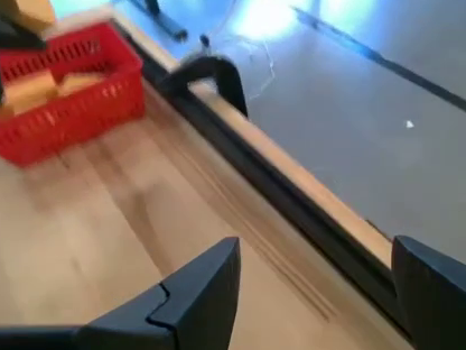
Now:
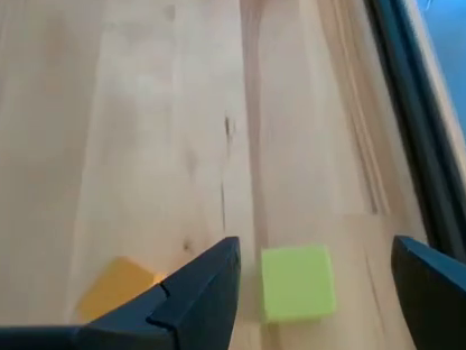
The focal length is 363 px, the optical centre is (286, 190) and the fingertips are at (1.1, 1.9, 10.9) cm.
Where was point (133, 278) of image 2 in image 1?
out of view
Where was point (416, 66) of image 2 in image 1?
[276, 178]
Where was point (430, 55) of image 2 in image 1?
[282, 158]
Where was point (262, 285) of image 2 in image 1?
out of view
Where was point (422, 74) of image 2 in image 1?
[284, 180]
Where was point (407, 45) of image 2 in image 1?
[262, 168]
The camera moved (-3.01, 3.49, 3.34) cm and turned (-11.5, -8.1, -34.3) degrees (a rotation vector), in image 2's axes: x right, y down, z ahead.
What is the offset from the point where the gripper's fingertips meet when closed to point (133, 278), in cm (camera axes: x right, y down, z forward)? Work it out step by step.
Match in image 1: out of view, so can't triangulate
Estimated depth ≈ 15.4 cm
Right of the camera = (x - centre x) · depth / focal length = (133 - 286) · 15.4 / 363 = -6.5 cm
Down from the camera = (y - centre y) · depth / focal length = (278 - 190) · 15.4 / 363 = 3.7 cm
From the fingertips = (right, down, depth) - fingertips = (-6.5, 3.7, 15.4) - (1.1, 1.9, 10.9) = (-7.6, 1.8, 4.5) cm
Between the fingers? no
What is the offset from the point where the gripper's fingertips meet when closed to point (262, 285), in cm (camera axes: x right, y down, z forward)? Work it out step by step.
Match in image 1: out of view, so can't triangulate
Estimated depth ≈ 15.5 cm
Right of the camera = (x - centre x) · depth / focal length = (262 - 286) · 15.5 / 363 = -1.0 cm
Down from the camera = (y - centre y) · depth / focal length = (285 - 190) · 15.5 / 363 = 4.1 cm
From the fingertips = (right, down, depth) - fingertips = (-1.0, 4.1, 15.5) - (1.1, 1.9, 10.9) = (-2.1, 2.2, 4.6) cm
Between the fingers? no
